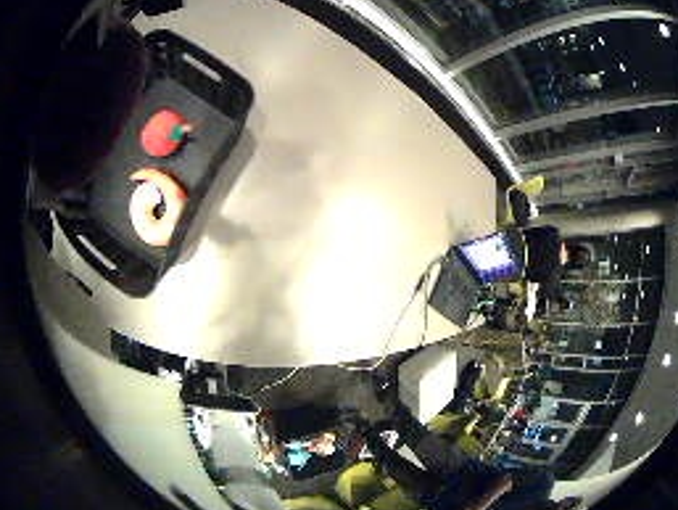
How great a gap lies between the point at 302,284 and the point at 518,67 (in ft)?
9.591

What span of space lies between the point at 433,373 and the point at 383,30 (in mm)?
2623

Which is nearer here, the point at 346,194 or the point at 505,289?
the point at 346,194

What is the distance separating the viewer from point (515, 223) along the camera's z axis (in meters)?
1.619

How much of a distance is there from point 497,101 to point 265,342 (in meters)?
3.286

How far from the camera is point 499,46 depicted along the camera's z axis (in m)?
0.657

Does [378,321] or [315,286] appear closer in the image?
[315,286]

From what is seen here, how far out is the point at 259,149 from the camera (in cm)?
37.9

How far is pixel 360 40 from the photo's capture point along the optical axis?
1166 mm

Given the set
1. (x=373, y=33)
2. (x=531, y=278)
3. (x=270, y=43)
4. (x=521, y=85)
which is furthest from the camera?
(x=521, y=85)

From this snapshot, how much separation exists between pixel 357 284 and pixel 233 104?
1.619 feet

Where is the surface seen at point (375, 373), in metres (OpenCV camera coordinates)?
(0.238, 0.915, 1.422)

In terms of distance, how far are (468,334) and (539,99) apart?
2.910 metres

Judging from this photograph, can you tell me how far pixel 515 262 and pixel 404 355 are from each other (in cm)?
125.9

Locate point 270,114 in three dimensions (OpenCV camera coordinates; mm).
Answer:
(-170, -300, 373)

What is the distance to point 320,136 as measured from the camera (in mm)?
434

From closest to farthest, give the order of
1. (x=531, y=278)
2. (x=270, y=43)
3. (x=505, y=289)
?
(x=270, y=43)
(x=531, y=278)
(x=505, y=289)

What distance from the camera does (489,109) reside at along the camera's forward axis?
1.664 metres

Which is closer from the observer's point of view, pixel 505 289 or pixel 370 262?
pixel 370 262

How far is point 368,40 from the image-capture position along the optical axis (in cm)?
114.6

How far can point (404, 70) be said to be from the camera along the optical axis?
53.27 inches

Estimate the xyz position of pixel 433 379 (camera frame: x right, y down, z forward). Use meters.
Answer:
(0.655, 0.984, 1.307)

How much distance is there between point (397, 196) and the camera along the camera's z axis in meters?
0.567
